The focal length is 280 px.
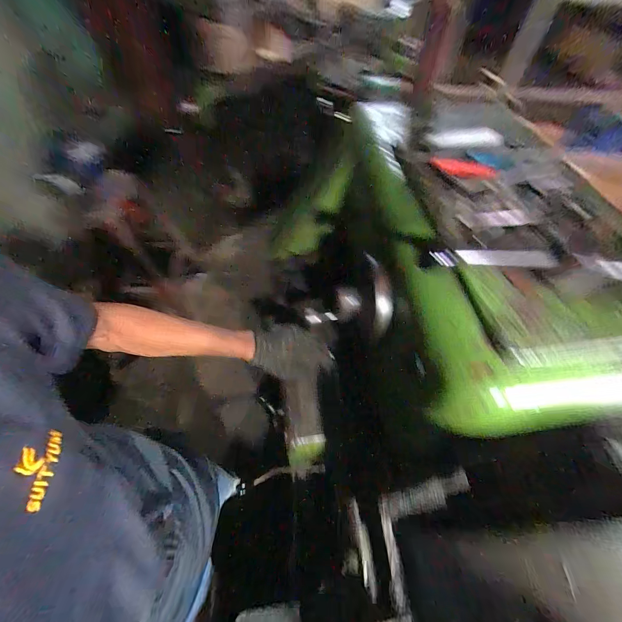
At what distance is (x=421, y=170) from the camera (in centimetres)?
45.7

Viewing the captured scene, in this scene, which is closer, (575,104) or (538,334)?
(538,334)

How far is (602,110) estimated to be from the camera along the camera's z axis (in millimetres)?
1008

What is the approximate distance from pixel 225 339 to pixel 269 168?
34.5cm

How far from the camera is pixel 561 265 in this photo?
1.022 feet

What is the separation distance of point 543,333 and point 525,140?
0.367 metres

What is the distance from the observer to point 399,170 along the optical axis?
19.28 inches

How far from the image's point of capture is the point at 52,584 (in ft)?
0.800

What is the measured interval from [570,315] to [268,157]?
20.31 inches

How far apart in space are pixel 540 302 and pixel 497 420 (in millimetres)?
137

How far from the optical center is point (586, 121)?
3.411ft

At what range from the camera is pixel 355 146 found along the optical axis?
55.1 cm

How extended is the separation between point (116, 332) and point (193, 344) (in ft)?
0.356

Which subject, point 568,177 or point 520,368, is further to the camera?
point 568,177

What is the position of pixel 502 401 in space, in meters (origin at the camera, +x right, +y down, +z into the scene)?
(0.203, 0.095, 0.299)

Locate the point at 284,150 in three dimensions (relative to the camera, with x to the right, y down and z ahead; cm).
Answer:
(-4.7, -28.6, 50.4)

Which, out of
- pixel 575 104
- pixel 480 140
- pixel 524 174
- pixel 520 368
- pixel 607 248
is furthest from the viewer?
pixel 575 104

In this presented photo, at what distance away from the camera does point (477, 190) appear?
1.338 ft

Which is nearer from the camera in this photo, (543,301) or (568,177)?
(543,301)

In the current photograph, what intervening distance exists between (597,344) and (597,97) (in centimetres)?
125.7

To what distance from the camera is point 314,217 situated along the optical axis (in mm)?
701

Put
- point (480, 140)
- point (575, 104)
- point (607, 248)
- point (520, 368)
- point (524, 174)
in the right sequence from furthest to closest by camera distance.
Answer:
point (575, 104) > point (480, 140) > point (524, 174) > point (607, 248) > point (520, 368)

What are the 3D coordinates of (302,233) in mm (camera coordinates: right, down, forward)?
(-21, -200, 725)
